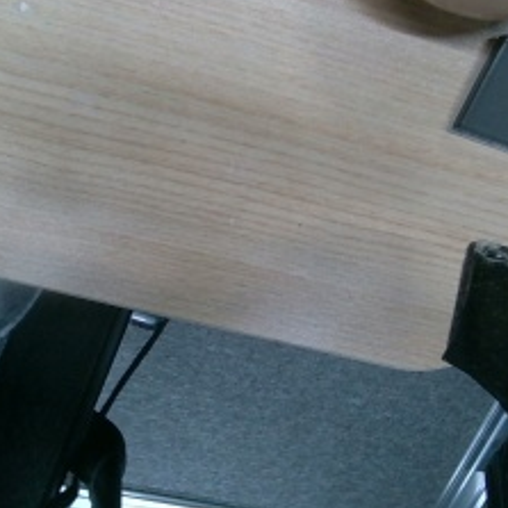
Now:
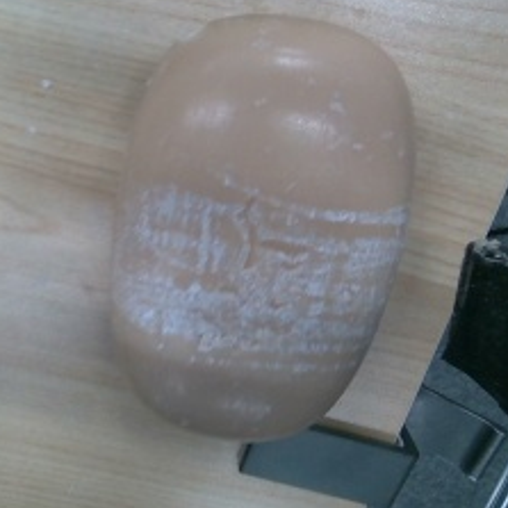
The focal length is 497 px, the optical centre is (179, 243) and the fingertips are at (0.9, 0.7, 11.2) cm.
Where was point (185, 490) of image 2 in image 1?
[377, 170]
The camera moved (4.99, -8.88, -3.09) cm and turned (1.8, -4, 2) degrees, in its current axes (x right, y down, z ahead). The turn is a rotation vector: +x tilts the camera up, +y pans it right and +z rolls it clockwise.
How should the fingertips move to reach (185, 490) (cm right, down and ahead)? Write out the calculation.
In image 1: (377, 170)
Lens distortion: small
Corrected for the turn = (377, 170) rotated by (-1.8, 4, -2) degrees = (415, 176)
Shift in y = 176 - 490 = -314 px
Pixels from centre = 176 - 243 = -67 px
Depth = (focal length × move down - pixels from centre × move ahead) / shift = (497 × (-8.88) - (-67) × (-3.09)) / (-314) = (-4413.36 - 207.03) / (-314) = -4620.39 / (-314) = 14.7 cm
Right of the camera = (x - centre x) × depth / focal length = (185 - 179) × 14.7 / 497 = 0.2 cm
Down from the camera = (y - centre y) × depth / focal length = (490 - 243) × 14.7 / 497 = 7.3 cm
From the fingertips = (right, down, depth) - fingertips = (0.2, 7.3, 14.7) - (0.9, 0.7, 11.2) = (-0.7, 6.6, 3.5) cm
Between the fingers? no
